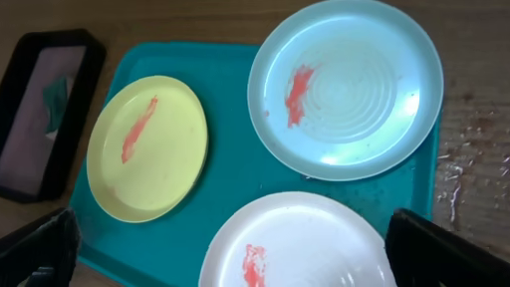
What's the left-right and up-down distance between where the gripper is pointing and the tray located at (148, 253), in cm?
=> left: 9.8 centimetres and down: 24.2 centimetres
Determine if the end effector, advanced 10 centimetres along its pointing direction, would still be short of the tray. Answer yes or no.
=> yes
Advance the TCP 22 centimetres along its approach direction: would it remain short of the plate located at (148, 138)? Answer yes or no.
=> yes
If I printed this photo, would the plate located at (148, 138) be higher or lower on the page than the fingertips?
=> higher
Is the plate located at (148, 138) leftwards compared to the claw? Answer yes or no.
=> yes
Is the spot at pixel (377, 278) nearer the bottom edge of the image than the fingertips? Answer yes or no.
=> yes
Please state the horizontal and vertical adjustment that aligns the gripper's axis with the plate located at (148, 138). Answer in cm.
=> left: 11.1 centimetres and down: 14.4 centimetres
